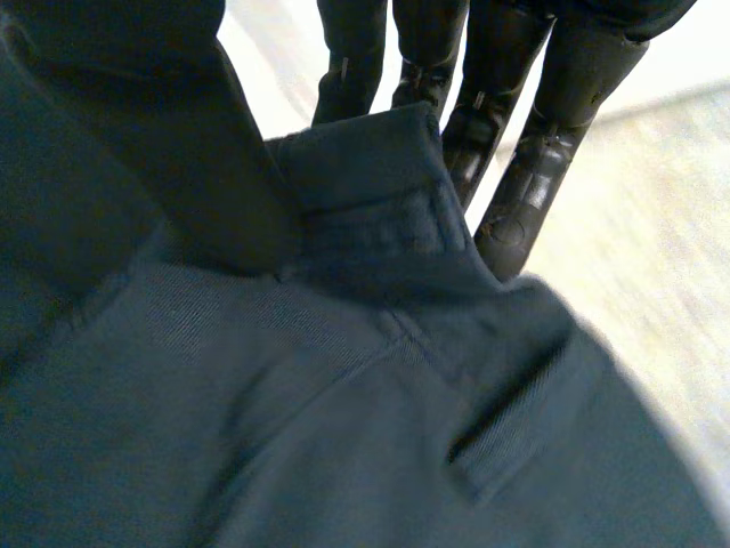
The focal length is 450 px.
[request] From the camera, how far is point 609,218 (centimeters)? Roughly is fine. Just the number.
[reply] 70
[request] Point 552,281 and point 703,325: which is further from the camera?
[reply] point 552,281
[request] Find the distance between point 592,200 and the camera. Report lengths in centimeters. Roughly is fine. Just the number.
[reply] 73
[request] If I'm looking through this camera, how far away is point 680,359 (centimeters)? Roughly is fine. Just the number.
[reply] 57
[request] So how far away from us is point 650,285 in this picture (centimeters)? Roughly is fine. Just the number.
[reply] 62
[request] In this picture, how far from the camera is point 695,330 (centimeters)? Roughly is fine. Just the number.
[reply] 57
